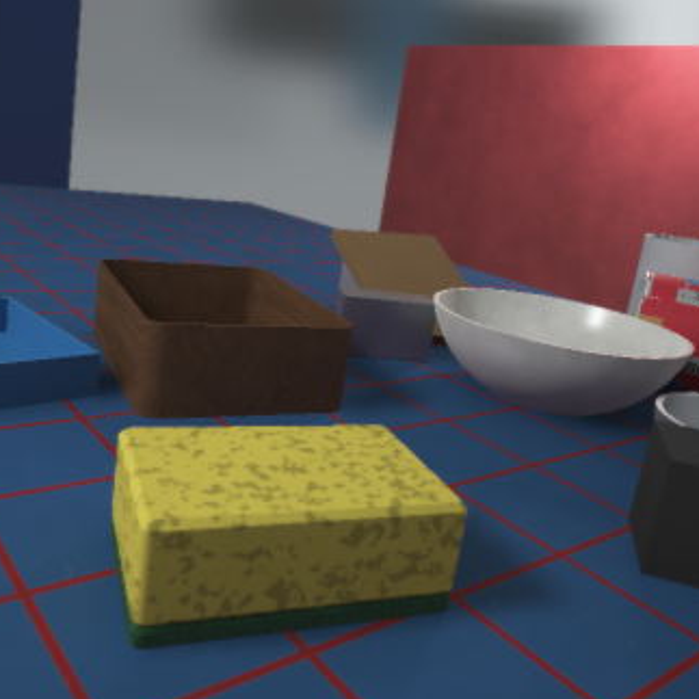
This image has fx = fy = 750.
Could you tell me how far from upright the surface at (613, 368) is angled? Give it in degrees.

21°

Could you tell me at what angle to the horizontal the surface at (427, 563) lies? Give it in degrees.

90°

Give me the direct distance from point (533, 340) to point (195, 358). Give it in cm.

17 centimeters

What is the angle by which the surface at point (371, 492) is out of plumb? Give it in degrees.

90°

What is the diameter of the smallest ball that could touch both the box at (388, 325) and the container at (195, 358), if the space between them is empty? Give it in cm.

4 centimeters

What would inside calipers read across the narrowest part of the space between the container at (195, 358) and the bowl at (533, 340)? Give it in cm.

7 centimeters

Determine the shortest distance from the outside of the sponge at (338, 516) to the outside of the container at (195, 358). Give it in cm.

9 centimeters

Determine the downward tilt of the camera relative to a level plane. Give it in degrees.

16°

